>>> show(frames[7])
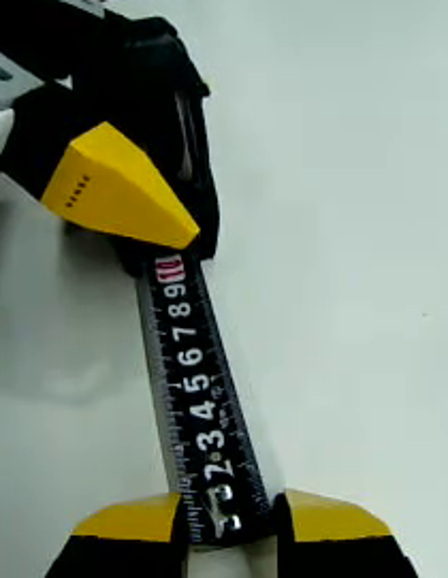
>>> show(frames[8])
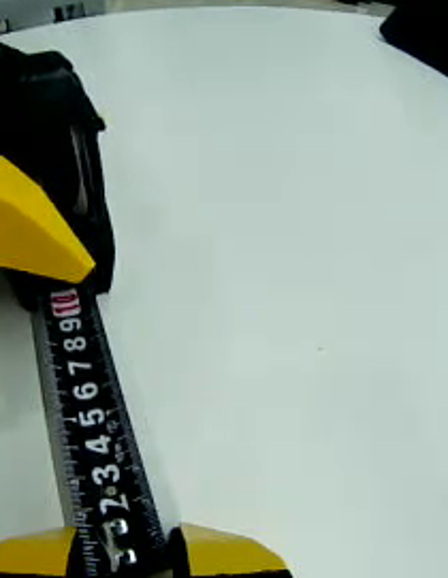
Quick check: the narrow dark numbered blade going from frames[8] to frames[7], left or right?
right
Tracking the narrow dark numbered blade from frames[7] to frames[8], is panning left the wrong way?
no
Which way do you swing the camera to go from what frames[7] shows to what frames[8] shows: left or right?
right
